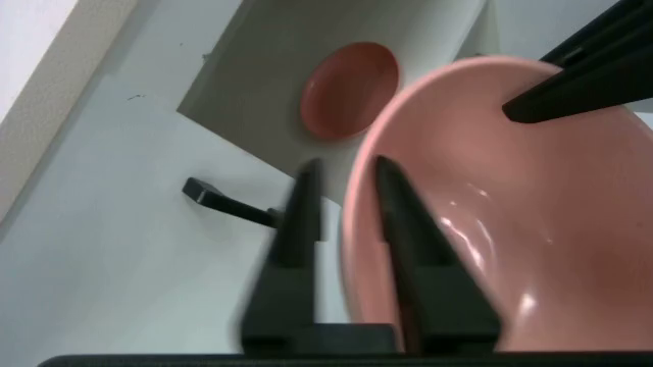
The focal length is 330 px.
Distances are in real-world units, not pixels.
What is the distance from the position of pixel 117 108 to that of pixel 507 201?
0.687 feet

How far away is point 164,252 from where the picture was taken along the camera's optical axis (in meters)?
0.229

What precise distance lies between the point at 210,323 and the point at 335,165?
285 mm

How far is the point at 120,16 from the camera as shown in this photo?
0.159m

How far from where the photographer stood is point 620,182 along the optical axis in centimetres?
14.5

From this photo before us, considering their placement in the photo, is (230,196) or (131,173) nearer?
(131,173)

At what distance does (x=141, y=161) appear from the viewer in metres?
0.196

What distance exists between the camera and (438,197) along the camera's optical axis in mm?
171

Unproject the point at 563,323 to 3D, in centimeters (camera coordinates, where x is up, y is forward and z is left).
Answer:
(-6.0, 14.7, -10.5)

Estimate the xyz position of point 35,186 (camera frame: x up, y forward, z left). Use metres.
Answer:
(0.002, 0.162, 0.142)

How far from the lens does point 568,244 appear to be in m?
0.159

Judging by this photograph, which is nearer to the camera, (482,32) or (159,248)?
(159,248)

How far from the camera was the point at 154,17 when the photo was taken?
0.560 ft

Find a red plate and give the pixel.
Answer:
[350, 90]

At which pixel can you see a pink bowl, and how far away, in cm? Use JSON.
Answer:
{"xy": [510, 224], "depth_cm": 17.0}

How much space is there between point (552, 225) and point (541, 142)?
0.042 metres

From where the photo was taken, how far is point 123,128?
18.3cm

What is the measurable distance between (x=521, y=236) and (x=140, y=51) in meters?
0.219

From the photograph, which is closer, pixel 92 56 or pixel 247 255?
pixel 92 56
